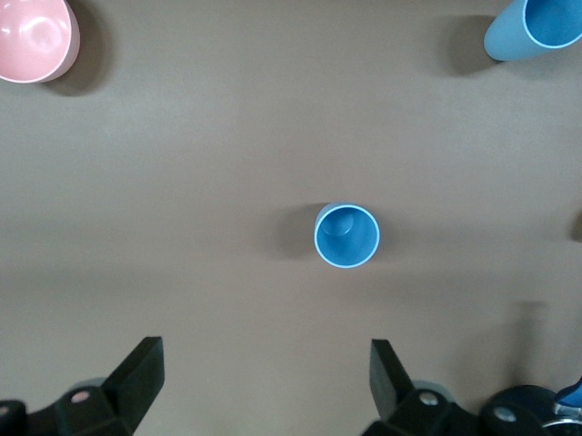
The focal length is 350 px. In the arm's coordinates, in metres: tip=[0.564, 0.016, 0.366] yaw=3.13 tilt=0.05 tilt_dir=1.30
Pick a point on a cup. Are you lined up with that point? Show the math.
Cup: pixel (346, 235)
Spot straight below the gripper: (286, 219)
Error right in the image: about 0.088 m
Error up in the image: about -0.021 m
Image right, in the arm's axes = (cos(yaw), sin(yaw)) = (cos(3.13), sin(3.13)) = (-1.000, 0.012)
Image up, in the arm's axes = (-sin(yaw), cos(yaw)) = (-0.012, -1.000)
Move = error right * image right + error up * image up = 0.088 * (-1.000, 0.012) + (-0.021) * (-0.012, -1.000) = (-0.088, 0.022) m
New position = tip + move = (0.564, 0.016) + (-0.088, 0.022) = (0.476, 0.038) m
Length of the move = sqrt((-0.088)^2 + 0.022^2) = 0.091 m
Lined up (within 0.02 m)? 0.091 >= 0.02, so no
